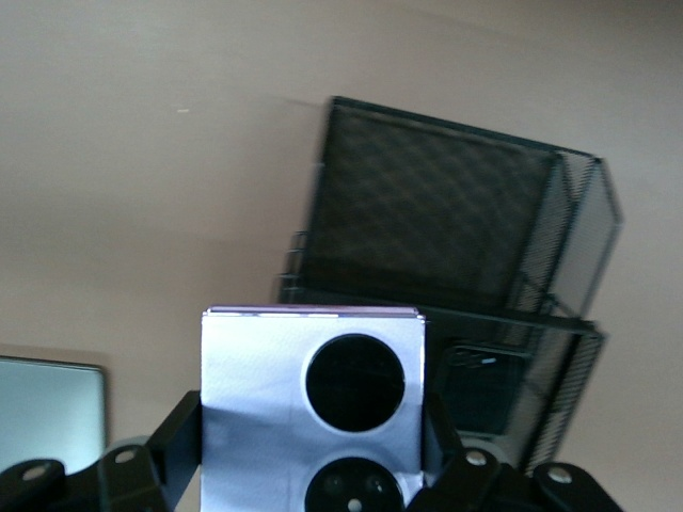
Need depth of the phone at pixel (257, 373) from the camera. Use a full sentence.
The phone at pixel (257, 373) sits 14.1 cm from the camera.

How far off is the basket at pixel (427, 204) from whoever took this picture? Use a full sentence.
The distance from the camera to the basket at pixel (427, 204) is 43.4 cm.

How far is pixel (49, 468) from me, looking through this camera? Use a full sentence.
Pixel (49, 468) lies at roughly 10.2 cm from the camera.

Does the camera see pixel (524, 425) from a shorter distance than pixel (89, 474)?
No

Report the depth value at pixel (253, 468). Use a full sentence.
Pixel (253, 468) is at a depth of 14.2 cm.

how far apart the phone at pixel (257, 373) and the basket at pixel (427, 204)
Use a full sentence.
The estimated distance from the basket at pixel (427, 204) to the phone at pixel (257, 373) is 33.0 cm.

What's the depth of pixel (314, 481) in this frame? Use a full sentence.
Pixel (314, 481) lies at roughly 13.8 cm from the camera.

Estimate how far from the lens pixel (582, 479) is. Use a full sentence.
Pixel (582, 479) is at a depth of 9.8 cm.

